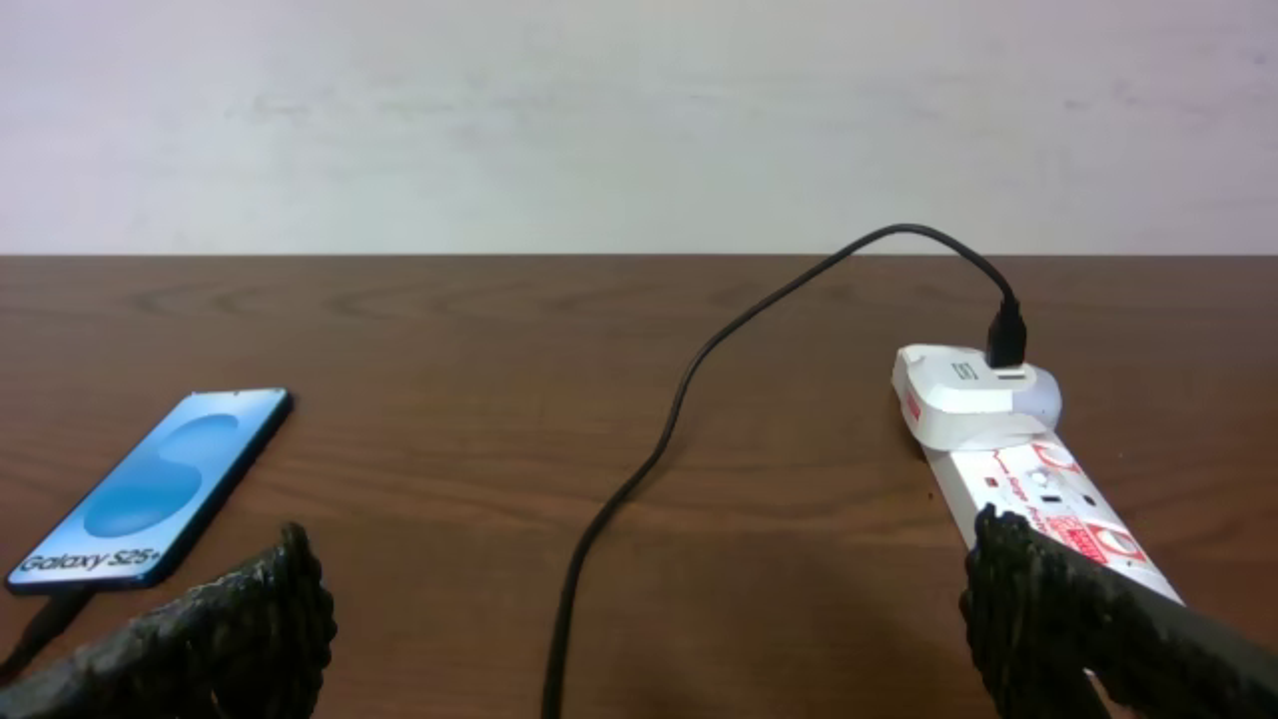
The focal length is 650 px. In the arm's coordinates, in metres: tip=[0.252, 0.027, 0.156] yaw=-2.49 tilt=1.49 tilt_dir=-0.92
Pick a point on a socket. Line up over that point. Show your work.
Socket: pixel (1049, 502)
Where the gripper would land: below the picture
Offset right in the picture ≈ 0.179 m
Offset up in the picture ≈ 0.154 m
Picture right, in the arm's axes = (cos(yaw), sin(yaw)) = (cos(-2.49), sin(-2.49)) = (-0.795, -0.606)
Picture up, in the arm's axes = (-sin(yaw), cos(yaw)) = (0.606, -0.795)
Move = offset right * picture right + offset up * picture up = 0.179 * (-0.795, -0.606) + 0.154 * (0.606, -0.795) = (-0.049, -0.231) m
Target = tip + move = (0.252, 0.027) + (-0.049, -0.231) = (0.203, -0.204) m
Length of the move = sqrt((-0.049)^2 + (-0.231)^2) = 0.236 m
Lined up before the move (within 0.02 m)? 0.236 >= 0.02, so no
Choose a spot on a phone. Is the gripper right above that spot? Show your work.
Phone: pixel (150, 490)
Where the gripper would land: below the picture
Offset right in the picture ≈ -0.273 m
Offset up in the picture ≈ 0.203 m
Picture right, in the arm's axes = (cos(yaw), sin(yaw)) = (cos(-2.49), sin(-2.49)) = (-0.795, -0.606)
Picture up, in the arm's axes = (-sin(yaw), cos(yaw)) = (0.606, -0.795)
Move = offset right * picture right + offset up * picture up = -0.273 * (-0.795, -0.606) + 0.203 * (0.606, -0.795) = (0.340, 0.004) m
Target = tip + move = (0.252, 0.027) + (0.340, 0.004) = (0.592, 0.031) m
Length of the move = sqrt(0.340^2 + 0.004^2) = 0.340 m
Lined up (within 0.02 m)? 0.340 >= 0.02, so no
